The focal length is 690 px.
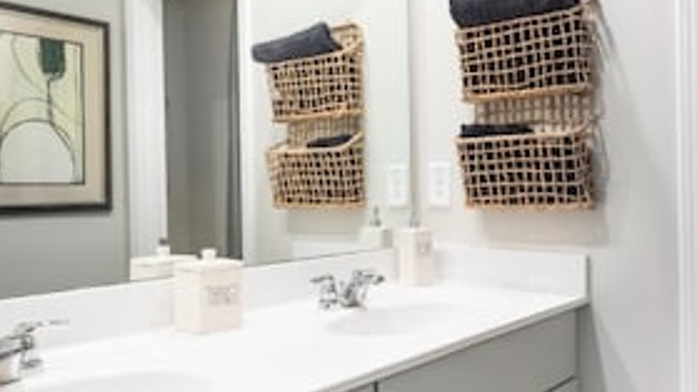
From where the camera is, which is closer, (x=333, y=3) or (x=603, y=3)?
(x=603, y=3)

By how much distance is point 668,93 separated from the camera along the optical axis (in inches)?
58.9

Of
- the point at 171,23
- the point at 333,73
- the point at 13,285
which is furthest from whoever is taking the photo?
the point at 333,73

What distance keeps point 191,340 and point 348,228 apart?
647 mm

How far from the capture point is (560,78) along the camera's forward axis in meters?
1.61

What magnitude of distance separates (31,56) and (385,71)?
0.93 metres

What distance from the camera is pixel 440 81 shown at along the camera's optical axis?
76.9 inches

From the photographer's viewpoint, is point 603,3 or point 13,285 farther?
point 603,3

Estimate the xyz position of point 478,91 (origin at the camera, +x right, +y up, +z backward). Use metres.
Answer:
(0.35, 0.28, -1.77)

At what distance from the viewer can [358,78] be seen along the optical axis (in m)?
1.93

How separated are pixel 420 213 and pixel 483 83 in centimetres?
45

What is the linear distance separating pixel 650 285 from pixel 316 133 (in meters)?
0.95

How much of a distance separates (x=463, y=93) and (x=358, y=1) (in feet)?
1.36

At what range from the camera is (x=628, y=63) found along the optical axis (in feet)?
5.11

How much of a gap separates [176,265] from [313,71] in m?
0.65

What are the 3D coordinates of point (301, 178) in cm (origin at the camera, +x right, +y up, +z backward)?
(-11, 5, -184)

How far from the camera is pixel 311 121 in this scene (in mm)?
1876

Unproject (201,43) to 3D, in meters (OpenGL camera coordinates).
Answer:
(-0.32, 0.35, -1.63)

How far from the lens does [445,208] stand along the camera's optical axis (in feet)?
6.39

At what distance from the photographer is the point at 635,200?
1.56m

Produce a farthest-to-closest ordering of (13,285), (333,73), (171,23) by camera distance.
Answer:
(333,73), (171,23), (13,285)

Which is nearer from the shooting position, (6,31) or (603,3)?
(6,31)

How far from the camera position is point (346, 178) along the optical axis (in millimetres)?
1900
